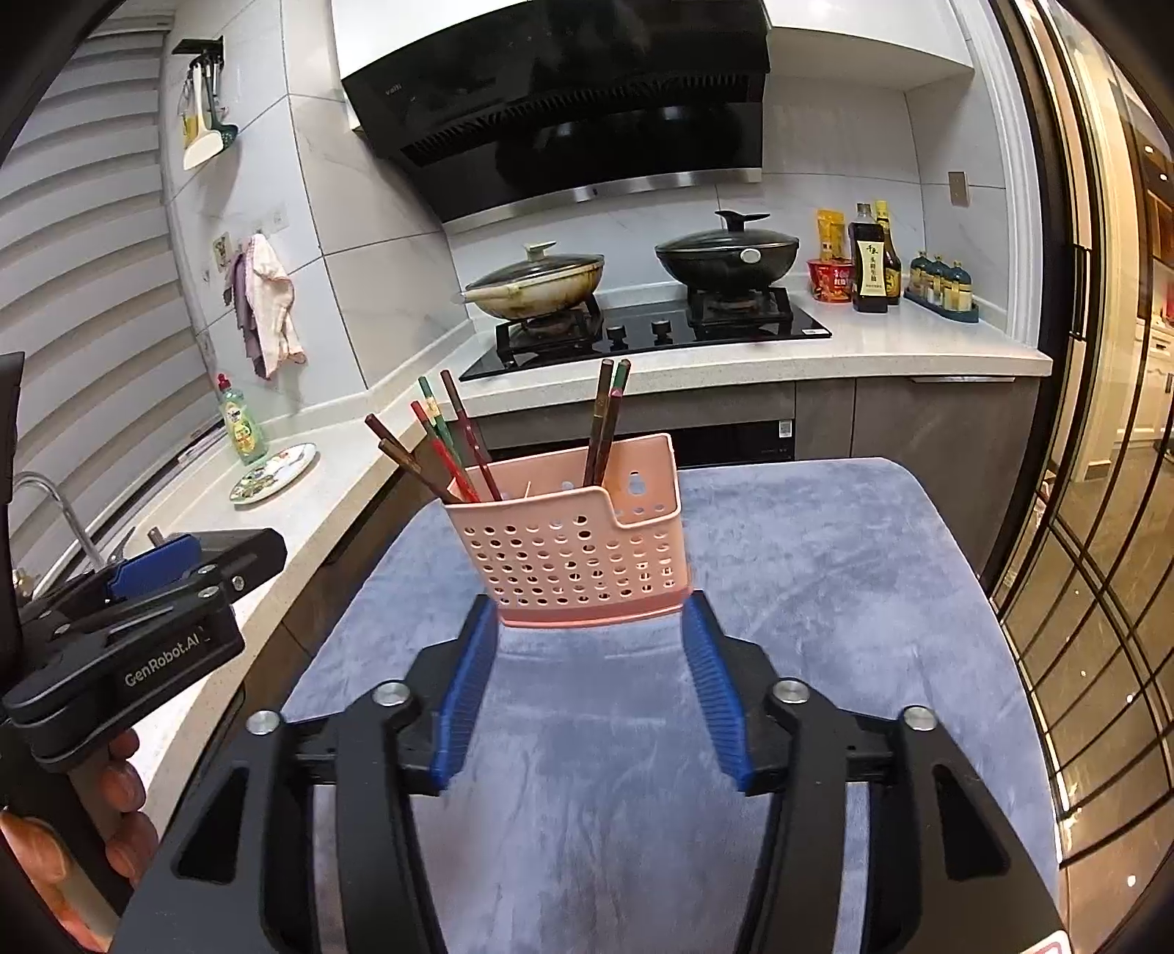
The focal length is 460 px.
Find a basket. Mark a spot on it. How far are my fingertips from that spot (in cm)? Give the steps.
Where the fingertips would meet: pixel (593, 619), depth ≈ 12.9 cm
Basket: pixel (564, 555), depth ≈ 36.3 cm
Ahead = object depth - fingertip depth = 36.3 - 12.9 = 23.4 cm
Right of the fingertips ≈ -2.1 cm
Down from the fingertips ≈ 1.3 cm
Distance = sqrt(ahead^2 + right^2 + down^2) = sqrt(23.4^2 + (-2.1)^2 + 1.3^2) = 23.5 cm
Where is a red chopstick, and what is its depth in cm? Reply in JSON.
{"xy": [438, 445], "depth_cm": 37.7}
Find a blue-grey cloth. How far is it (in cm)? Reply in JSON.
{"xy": [593, 826], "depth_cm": 24.7}
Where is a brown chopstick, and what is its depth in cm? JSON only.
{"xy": [389, 445], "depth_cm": 30.0}
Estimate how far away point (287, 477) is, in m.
0.683
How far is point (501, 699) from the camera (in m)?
0.354
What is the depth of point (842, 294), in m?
0.948
